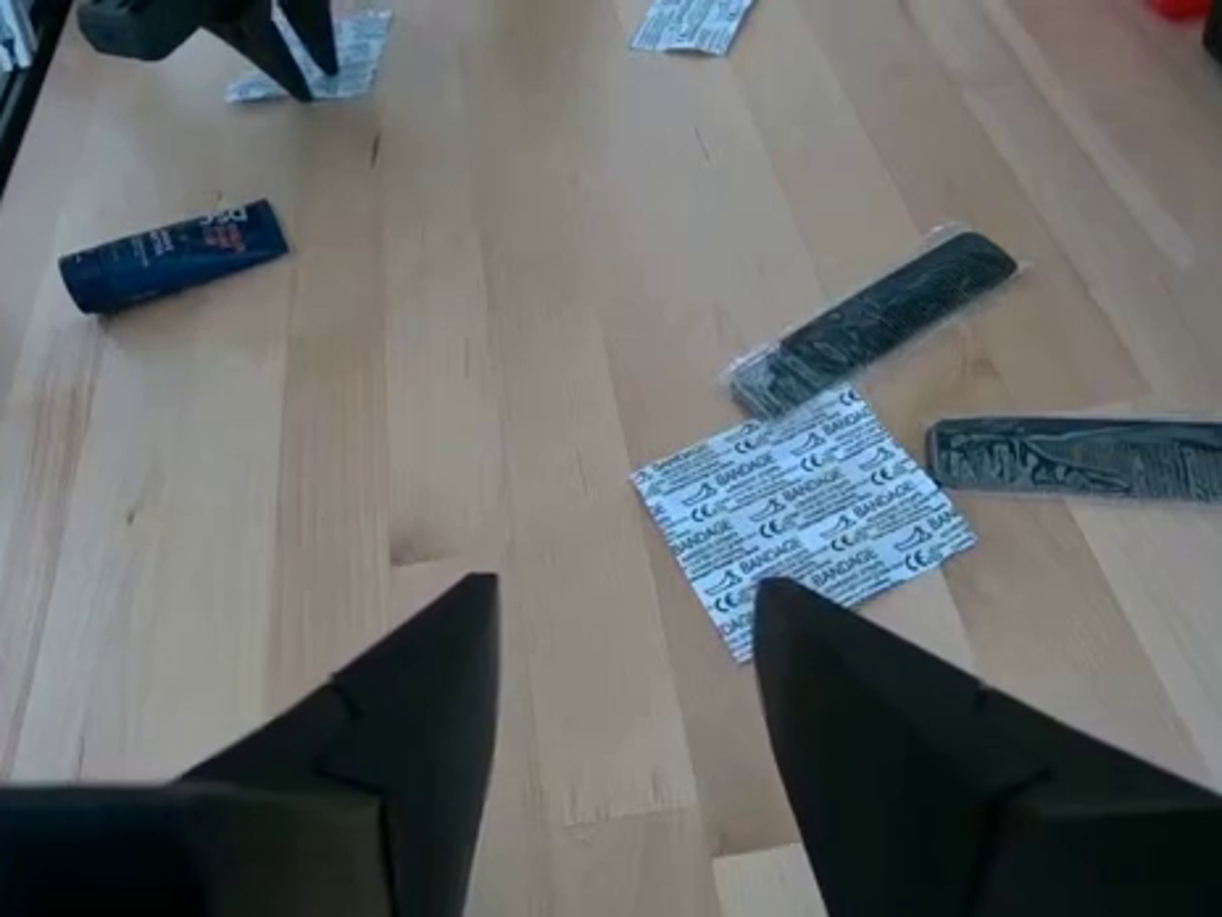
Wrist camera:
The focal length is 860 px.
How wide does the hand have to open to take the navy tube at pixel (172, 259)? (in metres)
I'd put it at 0.03 m.

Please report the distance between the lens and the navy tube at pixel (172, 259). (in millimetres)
Maybe 411 mm.

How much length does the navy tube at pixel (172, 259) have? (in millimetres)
Around 103 mm long.

